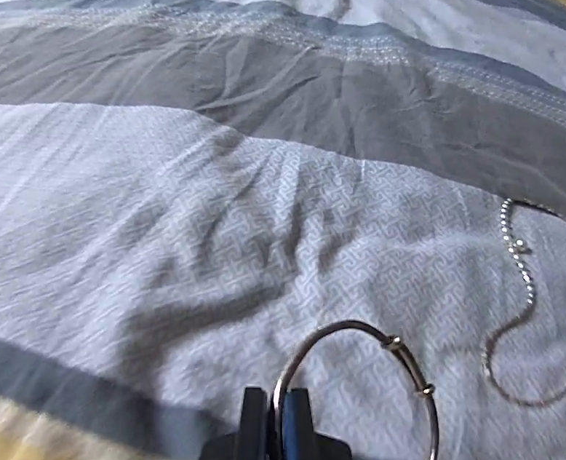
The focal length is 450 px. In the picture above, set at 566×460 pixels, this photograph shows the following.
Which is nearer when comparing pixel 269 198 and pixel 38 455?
pixel 38 455

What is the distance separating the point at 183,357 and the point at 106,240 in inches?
2.97

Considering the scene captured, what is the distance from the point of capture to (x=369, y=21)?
471 millimetres

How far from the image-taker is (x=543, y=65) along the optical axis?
0.485m

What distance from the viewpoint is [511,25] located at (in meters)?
0.590

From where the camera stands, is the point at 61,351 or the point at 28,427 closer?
the point at 28,427

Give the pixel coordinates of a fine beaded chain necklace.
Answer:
(545, 318)

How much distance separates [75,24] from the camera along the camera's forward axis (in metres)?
0.418

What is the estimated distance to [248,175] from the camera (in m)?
0.254

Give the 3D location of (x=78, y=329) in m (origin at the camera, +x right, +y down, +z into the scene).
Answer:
(-0.088, 0.041, 0.175)

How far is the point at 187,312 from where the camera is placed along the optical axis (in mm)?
189

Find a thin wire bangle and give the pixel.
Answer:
[360, 403]

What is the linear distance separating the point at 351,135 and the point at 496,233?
11.5 centimetres

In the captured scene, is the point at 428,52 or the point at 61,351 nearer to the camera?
the point at 61,351

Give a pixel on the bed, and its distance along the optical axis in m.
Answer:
(65, 201), 0.226 m

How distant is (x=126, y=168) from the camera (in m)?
0.249

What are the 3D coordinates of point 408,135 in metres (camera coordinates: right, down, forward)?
(0.088, -0.068, 0.304)

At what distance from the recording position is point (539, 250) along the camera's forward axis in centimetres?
24.3

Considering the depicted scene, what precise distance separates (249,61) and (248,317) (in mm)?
249

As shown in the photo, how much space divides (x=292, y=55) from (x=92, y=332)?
0.979 feet
